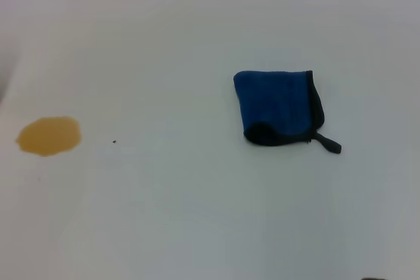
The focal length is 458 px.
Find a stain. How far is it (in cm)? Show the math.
Position in the image: (50, 136)
Endpoints: (17, 141), (80, 131)
Apparent size = sqrt((80 - 17)^2 + (141 - 131)^2) = 64 px
Actual size: about 7.9 cm
Distance = focal length * actual size / apparent size = 458 * 7.9 / 64 = 56.5 cm
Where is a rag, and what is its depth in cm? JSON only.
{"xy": [275, 106], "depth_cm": 60.5}
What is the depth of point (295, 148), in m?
0.589
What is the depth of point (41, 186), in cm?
55.8
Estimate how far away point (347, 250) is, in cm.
51.5
